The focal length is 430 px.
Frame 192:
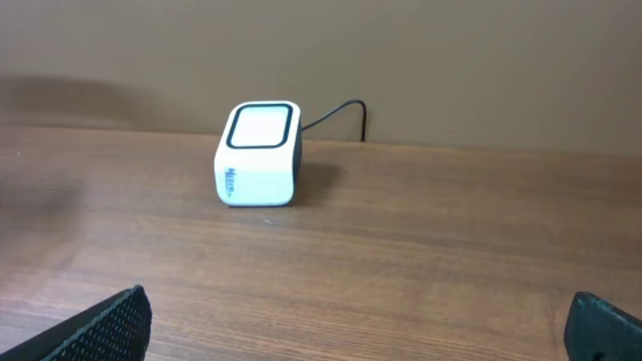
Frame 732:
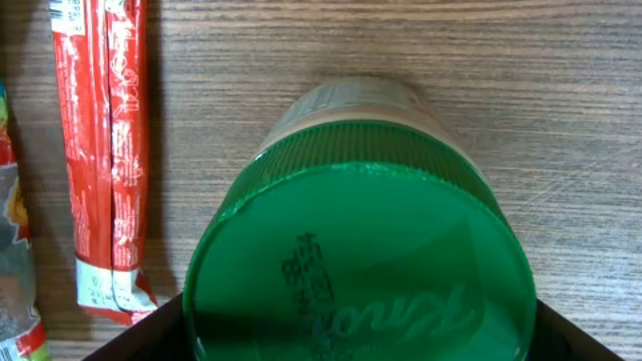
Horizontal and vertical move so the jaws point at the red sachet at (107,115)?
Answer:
left by 8.5 centimeters; up by 2.3 centimeters
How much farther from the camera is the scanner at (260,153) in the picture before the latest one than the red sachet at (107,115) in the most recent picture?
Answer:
34.0 centimeters
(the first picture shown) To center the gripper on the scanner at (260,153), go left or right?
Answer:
left
